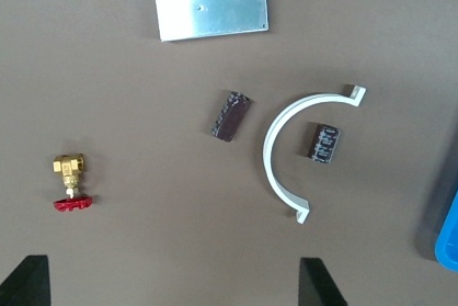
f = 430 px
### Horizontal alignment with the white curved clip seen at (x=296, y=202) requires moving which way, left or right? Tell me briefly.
My answer: right.

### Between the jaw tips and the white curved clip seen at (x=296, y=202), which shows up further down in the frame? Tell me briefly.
The jaw tips are further down in the frame.

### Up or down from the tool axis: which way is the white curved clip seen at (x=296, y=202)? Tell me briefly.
Move the gripper down.

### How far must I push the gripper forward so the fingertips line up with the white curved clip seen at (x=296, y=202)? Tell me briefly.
40.7 centimetres in the pointing direction.

